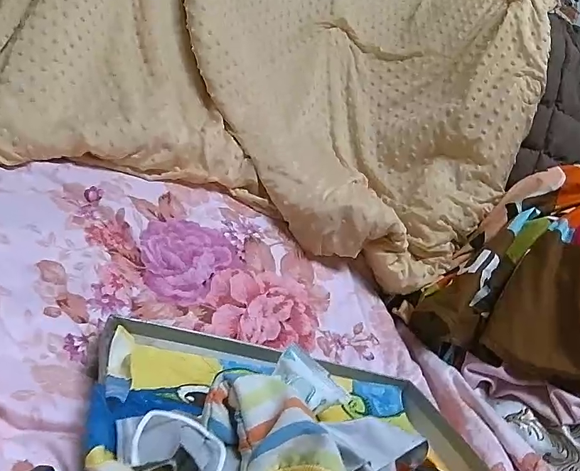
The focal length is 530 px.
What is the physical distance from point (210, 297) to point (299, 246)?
0.177 m

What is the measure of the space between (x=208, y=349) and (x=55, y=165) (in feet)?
0.989

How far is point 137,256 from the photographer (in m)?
0.579

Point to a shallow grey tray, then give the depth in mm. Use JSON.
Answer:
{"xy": [229, 343], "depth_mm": 532}

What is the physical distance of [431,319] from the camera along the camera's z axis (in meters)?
0.701

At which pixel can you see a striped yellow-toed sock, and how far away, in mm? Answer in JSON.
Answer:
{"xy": [286, 450], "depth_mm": 330}

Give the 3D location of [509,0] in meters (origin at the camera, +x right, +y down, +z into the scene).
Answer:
(0.416, -0.461, 0.879)

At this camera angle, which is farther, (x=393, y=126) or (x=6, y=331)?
(x=393, y=126)

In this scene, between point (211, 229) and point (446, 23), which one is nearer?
point (211, 229)

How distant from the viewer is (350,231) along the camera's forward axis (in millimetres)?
702

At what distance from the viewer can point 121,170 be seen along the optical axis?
0.654 m

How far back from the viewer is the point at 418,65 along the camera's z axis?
0.958 metres

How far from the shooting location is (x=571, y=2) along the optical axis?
1.448 meters

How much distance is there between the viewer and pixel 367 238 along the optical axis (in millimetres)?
719

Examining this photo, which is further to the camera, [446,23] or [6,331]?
[446,23]

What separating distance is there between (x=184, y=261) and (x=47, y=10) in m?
0.434

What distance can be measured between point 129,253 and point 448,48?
700 mm

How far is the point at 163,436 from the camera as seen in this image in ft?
0.987

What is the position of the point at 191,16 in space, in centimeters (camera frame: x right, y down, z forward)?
(-15.3, -37.4, 83.1)
